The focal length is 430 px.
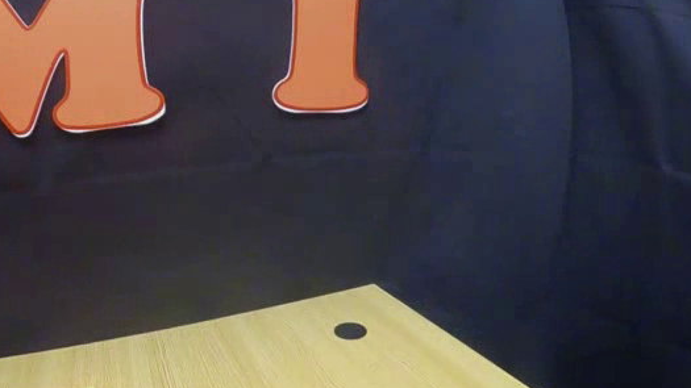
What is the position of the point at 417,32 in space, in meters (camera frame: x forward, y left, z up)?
(0.692, -0.137, 0.328)

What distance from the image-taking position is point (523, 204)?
0.715 metres

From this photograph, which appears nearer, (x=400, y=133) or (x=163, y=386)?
(x=163, y=386)

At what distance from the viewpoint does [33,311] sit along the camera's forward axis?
47.3 centimetres

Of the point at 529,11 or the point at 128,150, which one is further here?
the point at 529,11

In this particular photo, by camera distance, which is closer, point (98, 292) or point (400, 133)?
point (98, 292)

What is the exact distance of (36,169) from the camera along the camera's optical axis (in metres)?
0.444

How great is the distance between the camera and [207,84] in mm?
541

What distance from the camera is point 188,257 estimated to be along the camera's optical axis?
58.7 centimetres

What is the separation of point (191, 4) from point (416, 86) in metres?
0.396

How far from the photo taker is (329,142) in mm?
659

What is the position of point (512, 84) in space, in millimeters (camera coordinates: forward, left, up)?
(702, -305, 234)

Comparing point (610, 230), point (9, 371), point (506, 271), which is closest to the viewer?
point (9, 371)

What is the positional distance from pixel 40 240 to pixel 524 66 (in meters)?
0.836

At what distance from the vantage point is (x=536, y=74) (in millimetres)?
671

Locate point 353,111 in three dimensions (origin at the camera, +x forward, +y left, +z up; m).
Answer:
(0.666, -0.016, 0.151)

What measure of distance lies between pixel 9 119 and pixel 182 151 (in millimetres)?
247

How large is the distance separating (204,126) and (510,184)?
1.717ft

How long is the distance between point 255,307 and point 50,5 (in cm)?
62.2

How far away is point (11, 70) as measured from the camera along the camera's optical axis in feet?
1.295

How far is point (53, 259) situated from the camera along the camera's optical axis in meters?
0.480

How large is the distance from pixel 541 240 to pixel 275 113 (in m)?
0.505

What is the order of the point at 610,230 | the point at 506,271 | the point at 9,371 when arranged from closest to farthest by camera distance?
1. the point at 9,371
2. the point at 610,230
3. the point at 506,271
